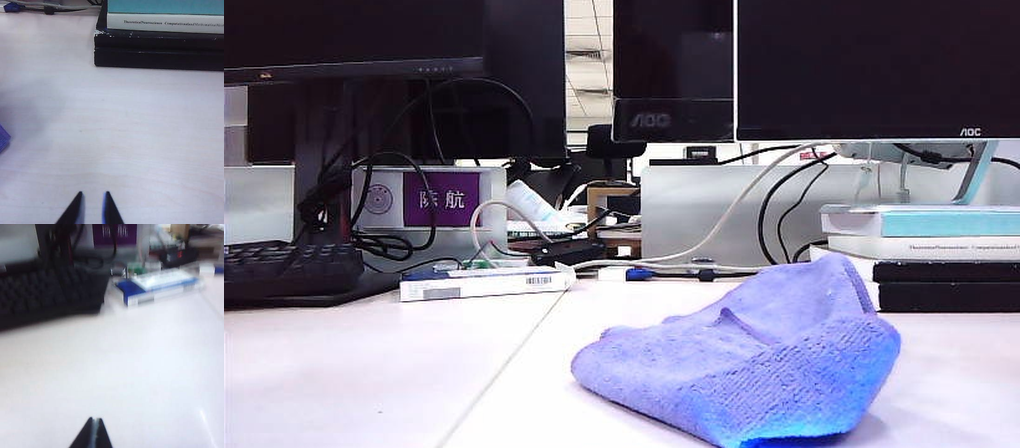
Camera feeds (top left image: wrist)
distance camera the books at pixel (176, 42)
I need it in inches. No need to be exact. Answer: 13 in
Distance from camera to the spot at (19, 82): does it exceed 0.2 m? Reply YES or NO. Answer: YES
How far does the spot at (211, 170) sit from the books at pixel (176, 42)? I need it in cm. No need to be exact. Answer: 20 cm
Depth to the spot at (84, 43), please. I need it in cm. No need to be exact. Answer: 41 cm
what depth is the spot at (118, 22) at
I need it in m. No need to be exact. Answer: 0.33 m
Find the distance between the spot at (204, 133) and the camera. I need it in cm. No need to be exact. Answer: 25 cm
